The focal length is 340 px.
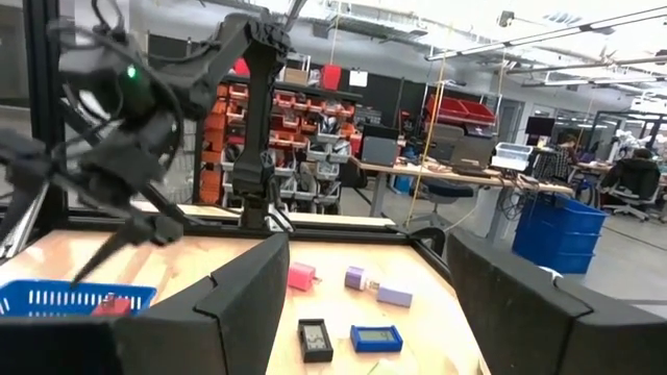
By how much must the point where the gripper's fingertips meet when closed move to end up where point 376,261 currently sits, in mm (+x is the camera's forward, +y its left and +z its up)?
(570, -72, -131)

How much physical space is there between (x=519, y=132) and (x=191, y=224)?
18.263ft

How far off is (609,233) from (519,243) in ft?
7.060

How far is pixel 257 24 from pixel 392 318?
0.518 m

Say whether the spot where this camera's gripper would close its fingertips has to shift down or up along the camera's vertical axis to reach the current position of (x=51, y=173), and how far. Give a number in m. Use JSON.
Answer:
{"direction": "up", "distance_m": 0.032}

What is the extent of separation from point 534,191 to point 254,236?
2577mm

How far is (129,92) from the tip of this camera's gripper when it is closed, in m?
0.341

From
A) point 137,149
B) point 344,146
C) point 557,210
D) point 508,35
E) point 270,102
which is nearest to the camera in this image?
point 137,149

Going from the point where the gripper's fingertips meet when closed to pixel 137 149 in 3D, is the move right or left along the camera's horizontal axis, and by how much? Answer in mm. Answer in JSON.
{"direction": "left", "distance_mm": 211}

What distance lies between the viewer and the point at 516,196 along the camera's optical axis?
302.8 centimetres

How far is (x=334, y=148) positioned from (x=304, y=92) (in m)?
0.427

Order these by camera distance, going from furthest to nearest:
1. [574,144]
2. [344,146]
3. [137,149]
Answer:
[574,144], [344,146], [137,149]

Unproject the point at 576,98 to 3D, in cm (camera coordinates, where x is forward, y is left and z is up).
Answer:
(504.2, -364.7, 135.4)

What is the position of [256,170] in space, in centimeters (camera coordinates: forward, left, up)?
(65.6, 15.4, 3.4)

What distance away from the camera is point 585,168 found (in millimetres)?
5077

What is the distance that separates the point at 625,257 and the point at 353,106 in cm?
332.2

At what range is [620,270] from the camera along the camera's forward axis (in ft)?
10.179

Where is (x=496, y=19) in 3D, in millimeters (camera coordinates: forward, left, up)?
(4343, -2093, 2196)

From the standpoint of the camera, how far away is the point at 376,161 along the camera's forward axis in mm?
2364

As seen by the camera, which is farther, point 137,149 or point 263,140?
point 263,140

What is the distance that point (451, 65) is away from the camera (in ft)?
16.626

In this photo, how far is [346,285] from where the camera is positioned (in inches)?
22.36

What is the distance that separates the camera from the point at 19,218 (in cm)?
30.1

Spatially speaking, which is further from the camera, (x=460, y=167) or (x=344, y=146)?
(x=460, y=167)

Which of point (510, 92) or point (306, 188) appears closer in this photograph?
point (306, 188)

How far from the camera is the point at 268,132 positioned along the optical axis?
2.190ft

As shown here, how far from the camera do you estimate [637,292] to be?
8.797 feet
